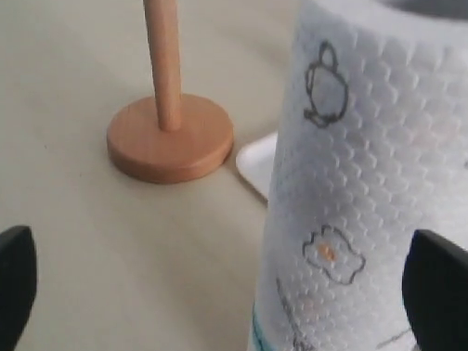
Is the closest approach of the TCP's axis to the roll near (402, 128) within 1in? Answer yes or no.
No.
